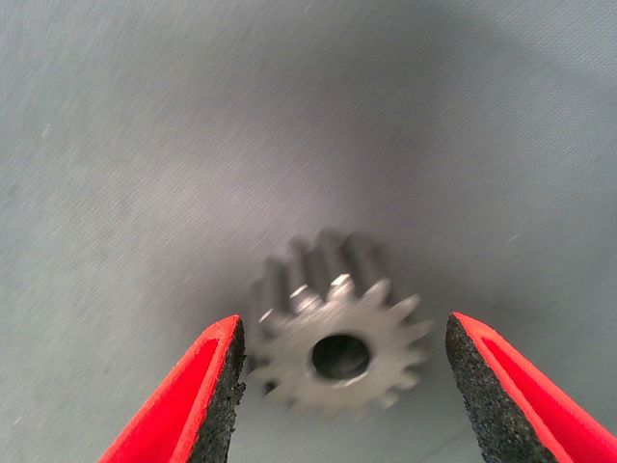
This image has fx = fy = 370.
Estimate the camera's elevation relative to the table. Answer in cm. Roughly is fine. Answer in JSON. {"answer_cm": 9}
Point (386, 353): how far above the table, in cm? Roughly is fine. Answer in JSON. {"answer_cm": 2}
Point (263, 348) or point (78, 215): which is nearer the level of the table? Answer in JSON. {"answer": "point (78, 215)"}
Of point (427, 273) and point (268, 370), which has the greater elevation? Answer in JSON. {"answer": "point (268, 370)"}
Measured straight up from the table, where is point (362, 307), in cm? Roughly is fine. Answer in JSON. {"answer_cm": 2}
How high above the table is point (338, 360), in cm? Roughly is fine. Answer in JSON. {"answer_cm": 2}
